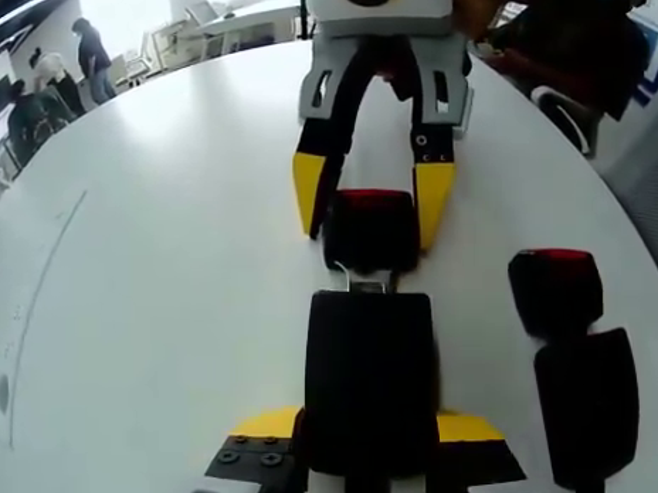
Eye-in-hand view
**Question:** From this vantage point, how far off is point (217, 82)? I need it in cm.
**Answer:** 39.0 centimetres.

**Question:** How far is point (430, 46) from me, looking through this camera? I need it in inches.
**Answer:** 5.6 inches.

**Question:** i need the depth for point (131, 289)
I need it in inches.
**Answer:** 6.6 inches.

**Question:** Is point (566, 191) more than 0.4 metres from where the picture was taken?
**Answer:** No.

